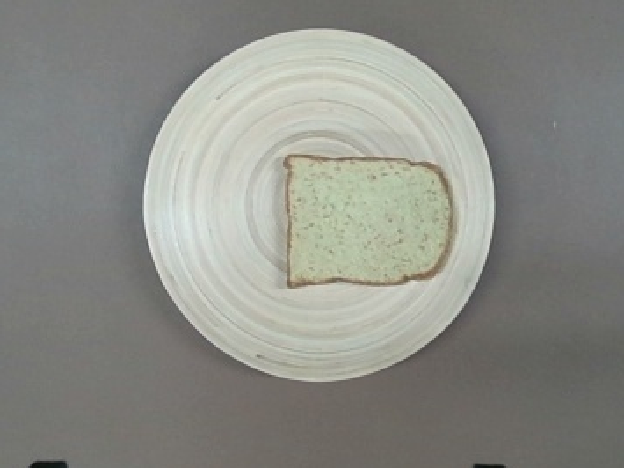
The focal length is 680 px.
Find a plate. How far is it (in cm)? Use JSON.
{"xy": [333, 94], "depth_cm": 60.0}
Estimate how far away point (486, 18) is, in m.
0.618
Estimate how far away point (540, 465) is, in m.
0.645
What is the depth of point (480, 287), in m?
0.636
